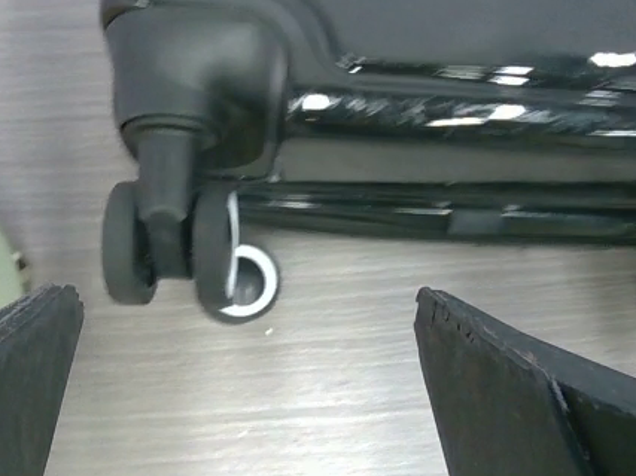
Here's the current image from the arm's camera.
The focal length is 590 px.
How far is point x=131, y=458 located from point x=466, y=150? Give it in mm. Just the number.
304
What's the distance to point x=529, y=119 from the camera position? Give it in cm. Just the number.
23.7
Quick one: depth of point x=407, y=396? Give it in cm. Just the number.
42.5
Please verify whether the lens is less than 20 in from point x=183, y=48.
Yes.
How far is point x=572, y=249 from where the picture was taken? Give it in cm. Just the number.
45.9
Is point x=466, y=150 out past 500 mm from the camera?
No.
